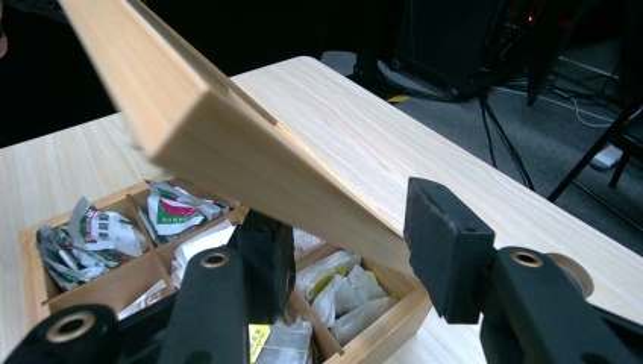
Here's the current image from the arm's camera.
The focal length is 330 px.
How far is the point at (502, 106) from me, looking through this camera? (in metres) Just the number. 1.708
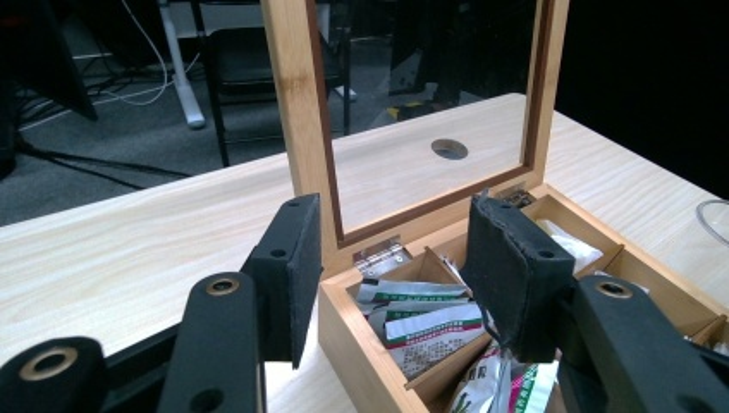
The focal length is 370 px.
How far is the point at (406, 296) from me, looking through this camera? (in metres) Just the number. 0.224
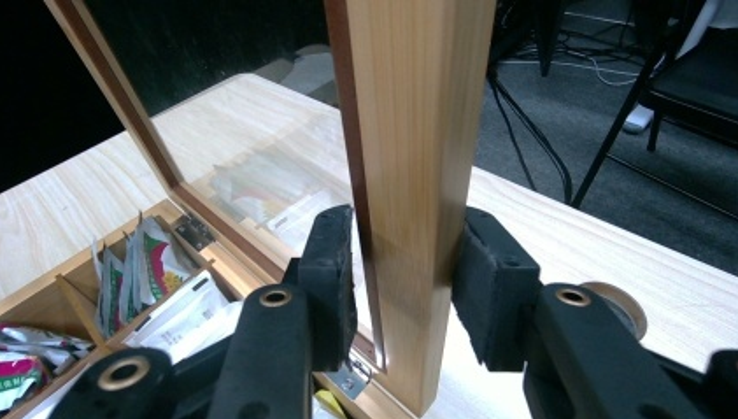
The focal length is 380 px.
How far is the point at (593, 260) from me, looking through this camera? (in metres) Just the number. 0.302
